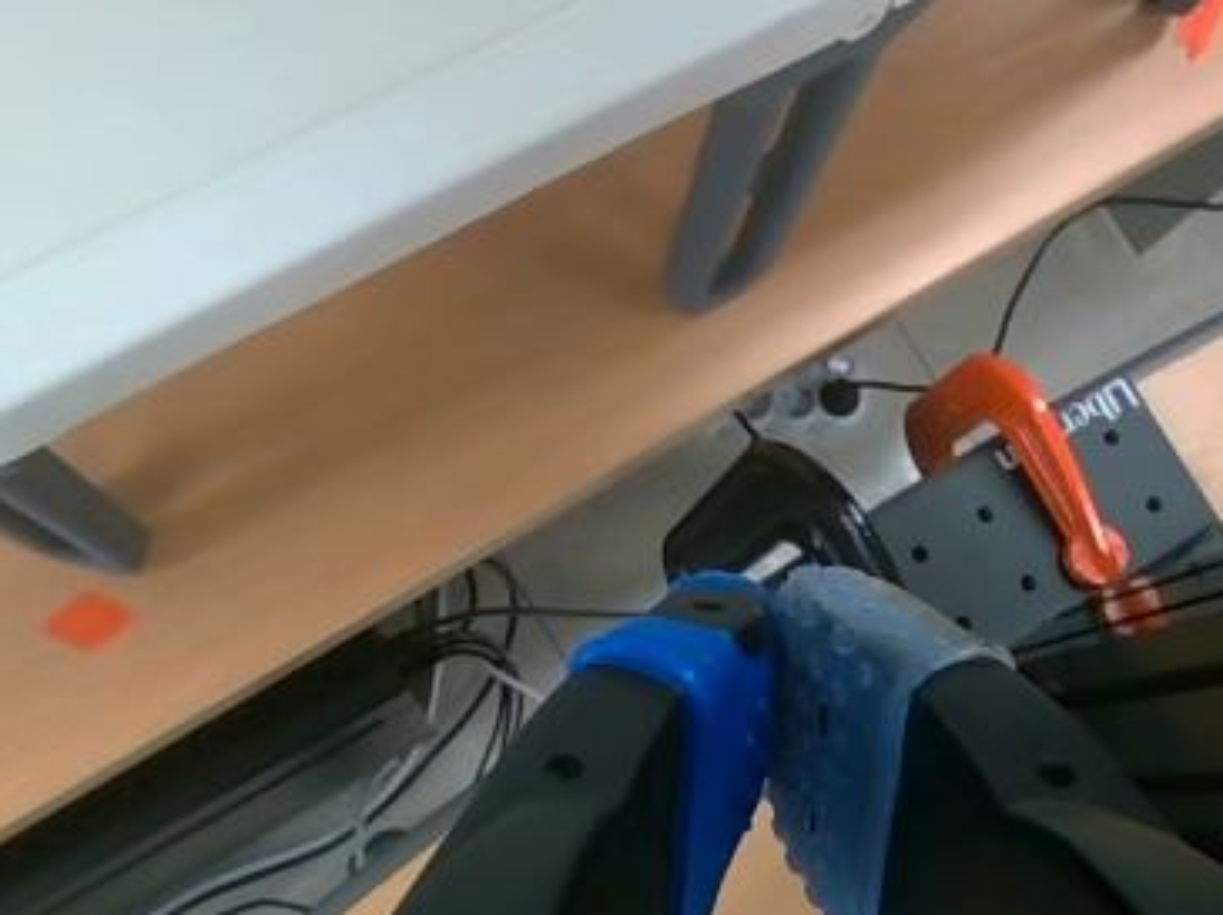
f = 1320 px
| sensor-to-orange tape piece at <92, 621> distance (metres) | 0.467 |
